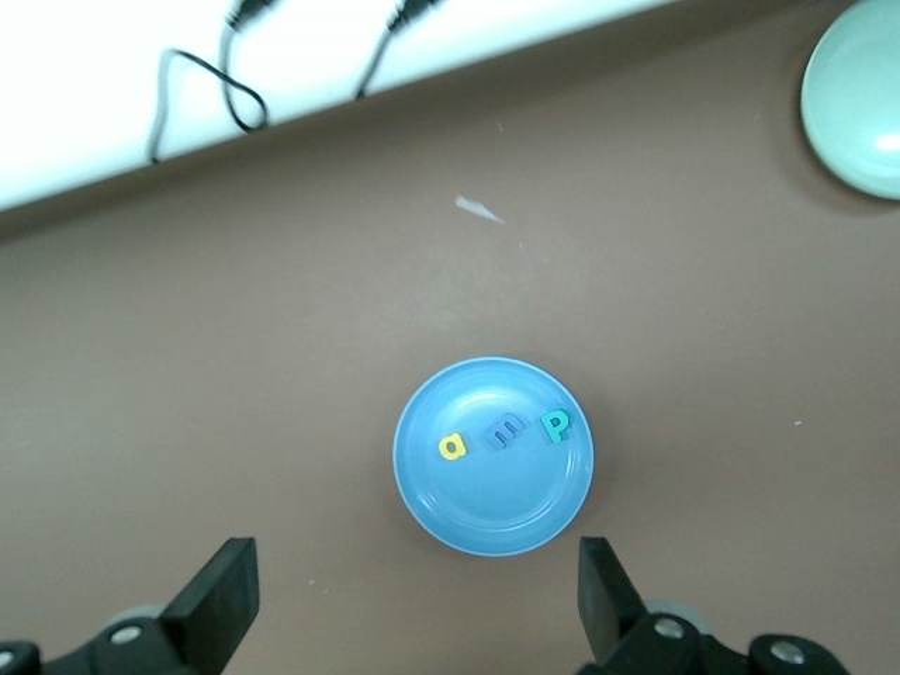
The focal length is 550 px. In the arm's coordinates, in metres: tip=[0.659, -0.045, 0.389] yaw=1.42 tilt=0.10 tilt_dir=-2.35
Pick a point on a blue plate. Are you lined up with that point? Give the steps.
Blue plate: pixel (492, 442)
Spot straight below the gripper: (477, 393)
Error right in the picture ≈ 0.015 m
Error up in the picture ≈ -0.049 m
Picture right, in the arm's axes = (cos(yaw), sin(yaw)) = (cos(1.42), sin(1.42)) = (0.150, 0.989)
Picture up, in the arm's axes = (-sin(yaw), cos(yaw)) = (-0.989, 0.150)
Move = error right × picture right + error up × picture up = 0.015 × (0.150, 0.989) + (-0.049) × (-0.989, 0.150) = (0.051, 0.007) m
Target = tip + move = (0.659, -0.045) + (0.051, 0.007) = (0.710, -0.038) m
Length of the move = √(0.051² + 0.007²) = 0.051 m
Lined up (within 0.02 m)? 0.051 ≥ 0.02, so no
